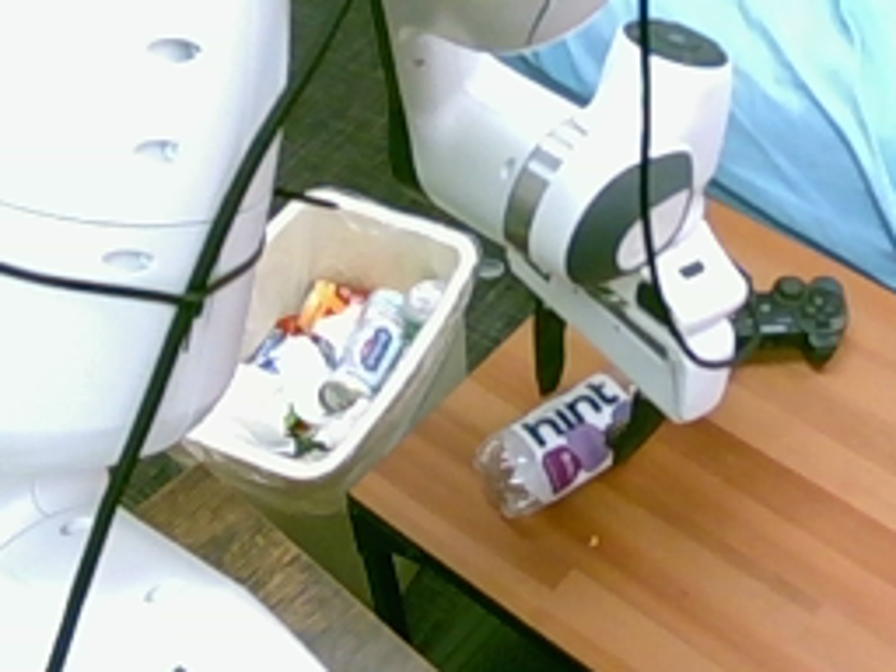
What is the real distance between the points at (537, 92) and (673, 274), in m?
0.159
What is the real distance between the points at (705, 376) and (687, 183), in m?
0.161
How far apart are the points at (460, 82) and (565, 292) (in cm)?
24.6
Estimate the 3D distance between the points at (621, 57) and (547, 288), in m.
0.236
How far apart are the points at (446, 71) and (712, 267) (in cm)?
24.7
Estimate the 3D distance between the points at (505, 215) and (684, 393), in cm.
19.8
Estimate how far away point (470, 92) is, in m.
0.808
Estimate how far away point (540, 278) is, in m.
1.011
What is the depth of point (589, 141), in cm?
79.0
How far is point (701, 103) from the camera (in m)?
0.826
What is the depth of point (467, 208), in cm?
82.4
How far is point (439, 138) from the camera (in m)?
0.809
